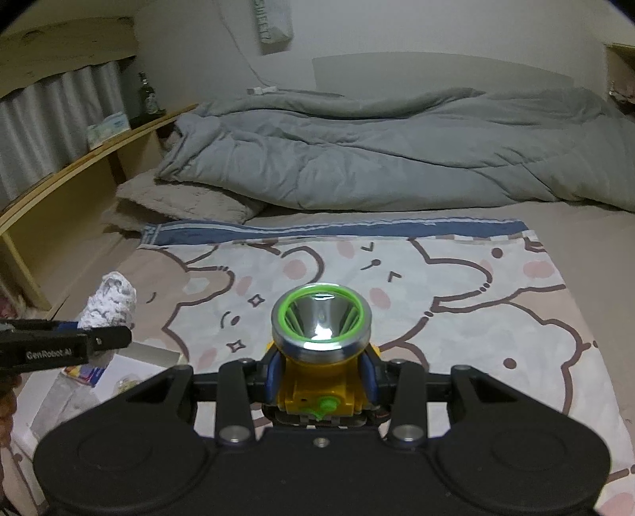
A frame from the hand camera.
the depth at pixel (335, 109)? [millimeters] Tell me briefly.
Pixel (335, 109) sits 861 millimeters from the camera.
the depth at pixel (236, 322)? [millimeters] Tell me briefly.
Pixel (236, 322) sits 491 millimeters from the camera.
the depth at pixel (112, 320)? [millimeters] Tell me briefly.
Pixel (112, 320) sits 199 millimeters from the camera.
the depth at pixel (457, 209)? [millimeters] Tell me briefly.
Pixel (457, 209) sits 678 millimeters from the camera.
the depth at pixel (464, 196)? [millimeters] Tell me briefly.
Pixel (464, 196) sits 660 millimeters from the camera.
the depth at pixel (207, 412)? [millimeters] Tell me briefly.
Pixel (207, 412) sits 347 millimeters from the camera.
